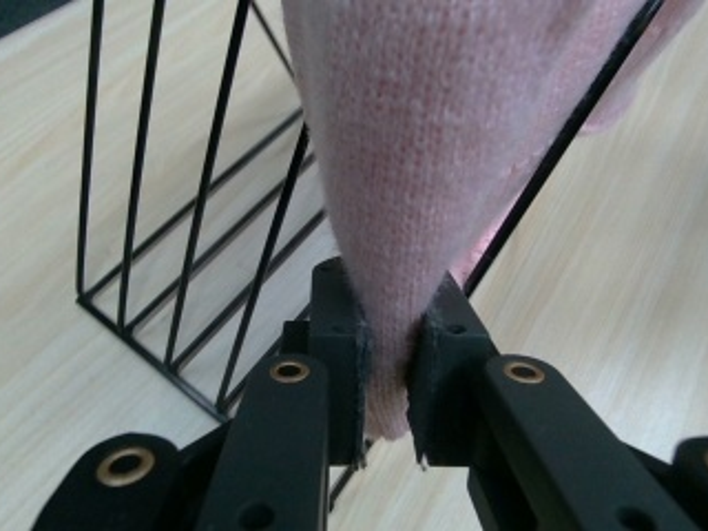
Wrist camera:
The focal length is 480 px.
How far off is point (x=74, y=454) from whoever took this picture? In millimeters, please.
Answer: 206 mm
Could you estimate how far point (x=36, y=496) is from the camera? In millimeters, please.
Answer: 197 mm
point (x=653, y=443) or point (x=321, y=105) nearer to camera
Answer: point (x=321, y=105)
How far back from the lens is point (x=454, y=167)? In millimeters, please.
Answer: 68 mm
How far is point (x=36, y=496) away from point (x=321, y=105)? In millimeters, please.
Answer: 219 mm
